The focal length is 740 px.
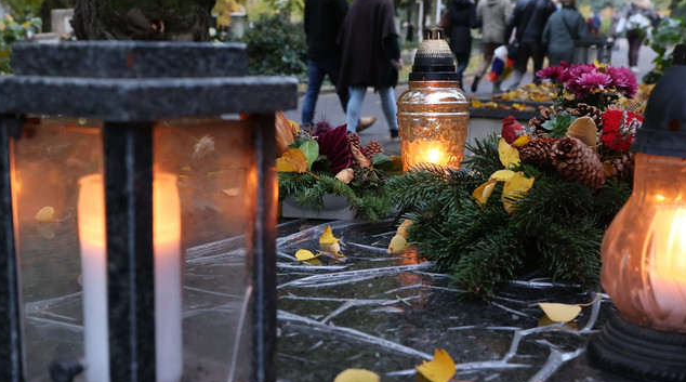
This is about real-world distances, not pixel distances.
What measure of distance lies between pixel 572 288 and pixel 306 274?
911mm

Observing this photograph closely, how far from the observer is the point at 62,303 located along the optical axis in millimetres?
1528

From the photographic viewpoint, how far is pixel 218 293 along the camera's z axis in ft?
4.92

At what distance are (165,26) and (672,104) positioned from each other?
11.0 feet

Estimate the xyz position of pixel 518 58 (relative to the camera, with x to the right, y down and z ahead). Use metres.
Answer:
(3.17, -2.38, 13.20)

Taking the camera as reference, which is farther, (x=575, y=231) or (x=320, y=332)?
(x=575, y=231)

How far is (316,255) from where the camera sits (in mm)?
2861

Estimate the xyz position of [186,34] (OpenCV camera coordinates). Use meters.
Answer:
(-0.94, -0.94, 4.42)

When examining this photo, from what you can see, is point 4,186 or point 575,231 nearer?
point 4,186

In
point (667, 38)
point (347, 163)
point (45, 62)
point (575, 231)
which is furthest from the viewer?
point (667, 38)

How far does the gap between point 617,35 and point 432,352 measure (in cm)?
2903

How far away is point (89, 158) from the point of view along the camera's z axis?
1.25 m

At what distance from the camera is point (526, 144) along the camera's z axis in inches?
112

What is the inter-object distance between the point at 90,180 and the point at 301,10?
3154cm

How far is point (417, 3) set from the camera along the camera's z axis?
1346 inches

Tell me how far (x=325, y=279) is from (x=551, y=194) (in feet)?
2.75

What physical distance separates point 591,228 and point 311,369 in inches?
49.7

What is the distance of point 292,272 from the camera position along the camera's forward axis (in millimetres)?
2654

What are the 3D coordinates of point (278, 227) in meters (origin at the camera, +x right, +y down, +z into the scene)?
(-0.30, 0.17, 3.45)

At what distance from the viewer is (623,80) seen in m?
3.62

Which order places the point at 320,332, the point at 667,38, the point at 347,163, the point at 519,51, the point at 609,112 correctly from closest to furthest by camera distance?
1. the point at 320,332
2. the point at 609,112
3. the point at 347,163
4. the point at 667,38
5. the point at 519,51

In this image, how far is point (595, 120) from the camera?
10.4ft

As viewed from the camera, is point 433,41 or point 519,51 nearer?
point 433,41
